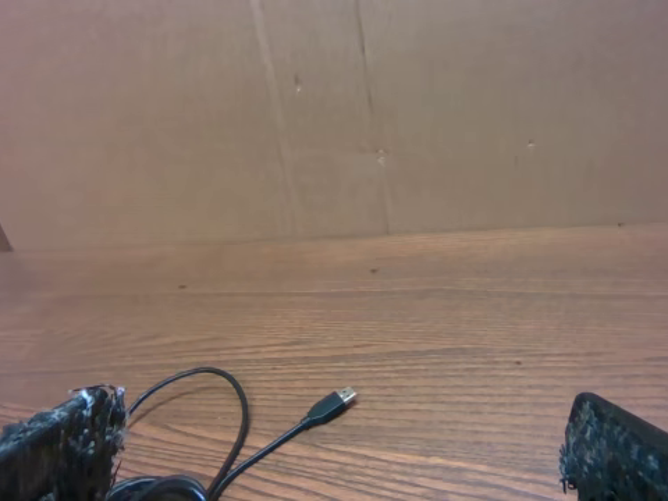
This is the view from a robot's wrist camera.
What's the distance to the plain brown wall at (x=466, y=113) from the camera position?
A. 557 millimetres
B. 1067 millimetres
A. 557 millimetres
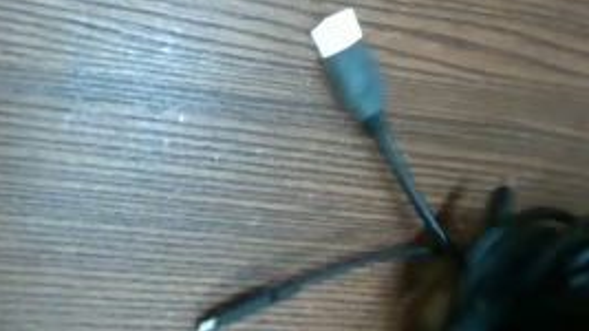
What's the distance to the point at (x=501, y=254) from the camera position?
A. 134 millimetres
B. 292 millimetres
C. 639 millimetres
B. 292 millimetres
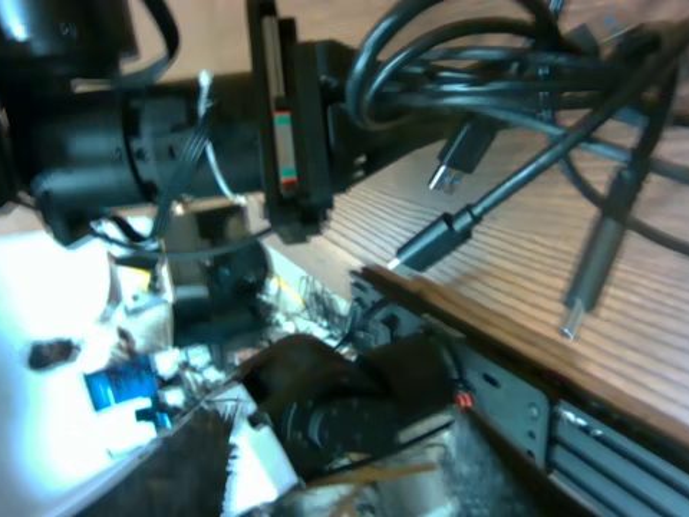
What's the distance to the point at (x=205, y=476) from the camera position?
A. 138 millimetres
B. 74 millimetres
B. 74 millimetres
